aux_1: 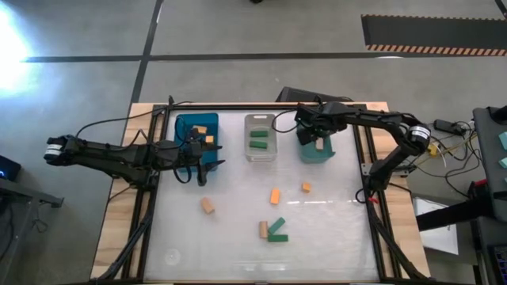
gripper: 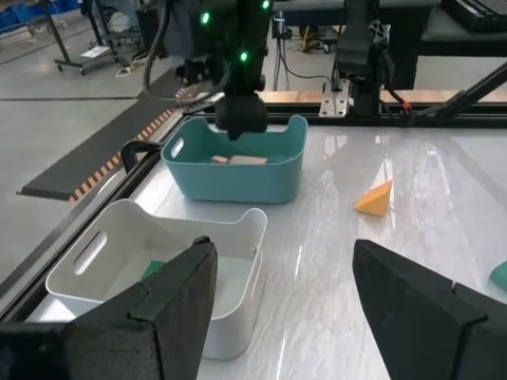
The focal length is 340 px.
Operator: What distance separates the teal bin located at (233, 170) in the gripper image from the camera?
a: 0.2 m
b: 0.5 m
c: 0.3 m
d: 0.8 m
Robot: b
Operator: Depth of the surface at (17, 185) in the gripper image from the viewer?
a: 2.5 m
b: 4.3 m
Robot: a
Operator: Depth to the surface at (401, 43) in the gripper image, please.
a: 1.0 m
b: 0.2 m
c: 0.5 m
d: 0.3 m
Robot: a
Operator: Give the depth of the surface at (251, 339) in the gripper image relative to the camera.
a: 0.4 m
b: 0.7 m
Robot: a
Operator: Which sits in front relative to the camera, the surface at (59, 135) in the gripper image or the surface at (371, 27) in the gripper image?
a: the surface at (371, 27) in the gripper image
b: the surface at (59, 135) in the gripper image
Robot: a
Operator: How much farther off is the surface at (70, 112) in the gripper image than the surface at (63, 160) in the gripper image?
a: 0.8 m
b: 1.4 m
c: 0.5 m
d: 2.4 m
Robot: a
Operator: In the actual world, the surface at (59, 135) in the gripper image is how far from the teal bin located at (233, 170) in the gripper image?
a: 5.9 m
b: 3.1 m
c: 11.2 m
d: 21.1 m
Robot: b
